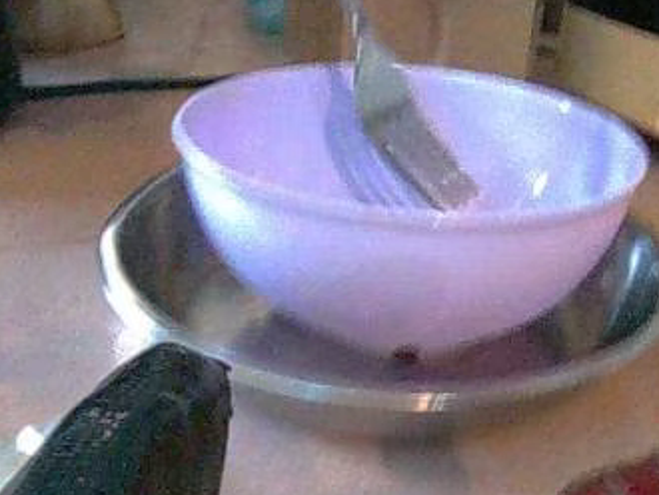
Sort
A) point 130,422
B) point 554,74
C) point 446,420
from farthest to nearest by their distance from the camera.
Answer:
point 554,74 → point 446,420 → point 130,422

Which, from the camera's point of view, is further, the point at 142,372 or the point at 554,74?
the point at 554,74

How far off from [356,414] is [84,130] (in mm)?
297

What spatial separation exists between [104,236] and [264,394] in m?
0.082

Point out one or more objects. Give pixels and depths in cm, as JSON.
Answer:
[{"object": "fork", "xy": [374, 86], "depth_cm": 31.4}]

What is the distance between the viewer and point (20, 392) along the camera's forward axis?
0.237 m

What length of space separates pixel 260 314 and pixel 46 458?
18.4 cm

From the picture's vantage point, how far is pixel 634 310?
0.768 ft

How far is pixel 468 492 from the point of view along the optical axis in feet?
0.662

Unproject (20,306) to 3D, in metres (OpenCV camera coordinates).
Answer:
(-0.104, 0.021, 0.279)

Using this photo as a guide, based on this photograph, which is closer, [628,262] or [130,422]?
[130,422]

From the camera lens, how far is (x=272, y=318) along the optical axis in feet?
0.828

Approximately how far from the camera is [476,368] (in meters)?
0.232

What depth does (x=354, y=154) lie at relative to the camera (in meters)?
0.307

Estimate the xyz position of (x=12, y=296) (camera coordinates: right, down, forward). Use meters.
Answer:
(-0.109, 0.018, 0.285)

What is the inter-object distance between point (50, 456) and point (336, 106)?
0.826ft

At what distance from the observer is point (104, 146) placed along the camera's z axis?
0.418 m

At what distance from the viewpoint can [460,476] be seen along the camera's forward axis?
20.7 centimetres
